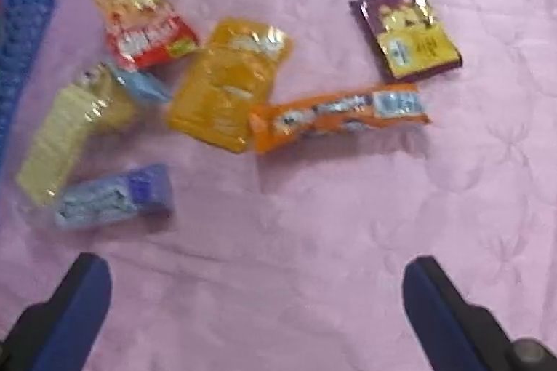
Which border of the image, right or left, is farther from the red bag near <145, 29>?
Right
Leave the rightmost of the two items and take the other. Which one gets taken, the blue gum pack near <116, 198> or the purple pack near <405, 33>?
The blue gum pack
Which way should I slide the crop box to centre the purple pack near <405, 33>, left or right?
Right
To have a horizontal scan of the image reach the cracker pack near <62, 134> only after the orange bar, should it begin at the left or right edge?
Right
Taking x as the pixel column, increasing rightward, which object would argmax over x return: the cracker pack near <62, 134> or the orange bar?
The orange bar
